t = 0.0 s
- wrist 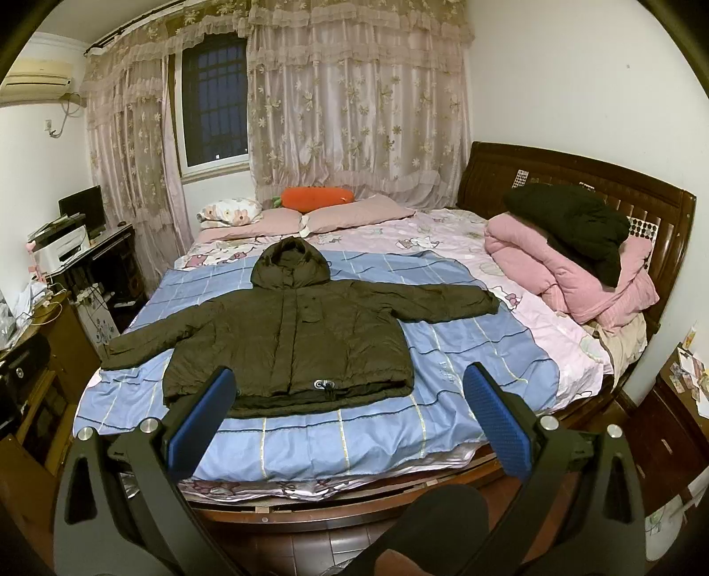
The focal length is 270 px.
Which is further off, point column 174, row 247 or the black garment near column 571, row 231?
point column 174, row 247
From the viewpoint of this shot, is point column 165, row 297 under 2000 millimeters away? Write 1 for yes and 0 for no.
1
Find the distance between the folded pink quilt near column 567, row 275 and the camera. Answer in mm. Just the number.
686
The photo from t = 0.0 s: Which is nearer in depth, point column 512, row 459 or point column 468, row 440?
point column 512, row 459
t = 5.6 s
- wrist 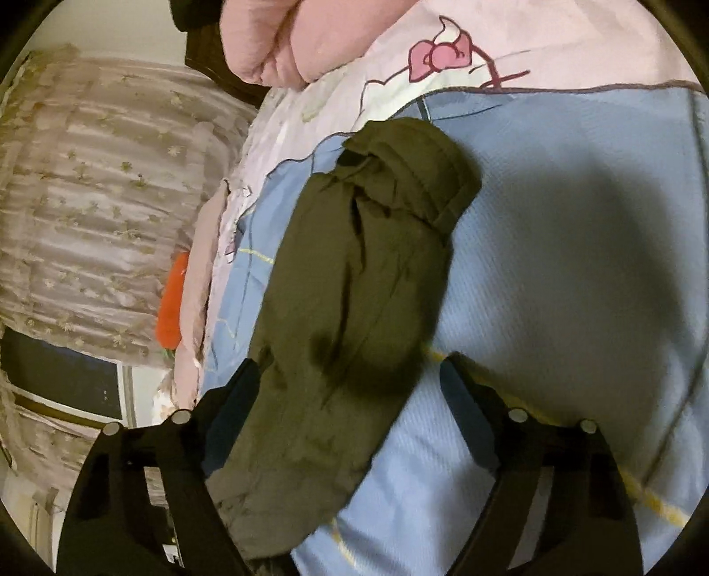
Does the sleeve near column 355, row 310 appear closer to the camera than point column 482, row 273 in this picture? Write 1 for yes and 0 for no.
0
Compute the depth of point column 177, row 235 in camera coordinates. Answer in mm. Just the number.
1172
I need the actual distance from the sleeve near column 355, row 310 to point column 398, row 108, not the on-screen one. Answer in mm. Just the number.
158
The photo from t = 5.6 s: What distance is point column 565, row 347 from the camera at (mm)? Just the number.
73
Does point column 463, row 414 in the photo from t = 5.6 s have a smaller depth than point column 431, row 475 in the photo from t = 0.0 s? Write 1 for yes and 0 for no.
1
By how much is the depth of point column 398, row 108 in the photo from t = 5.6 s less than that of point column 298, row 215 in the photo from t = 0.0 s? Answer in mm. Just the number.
1504
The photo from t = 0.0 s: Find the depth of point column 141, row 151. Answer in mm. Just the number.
1304
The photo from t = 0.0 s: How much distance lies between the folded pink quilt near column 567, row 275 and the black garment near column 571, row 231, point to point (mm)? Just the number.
146
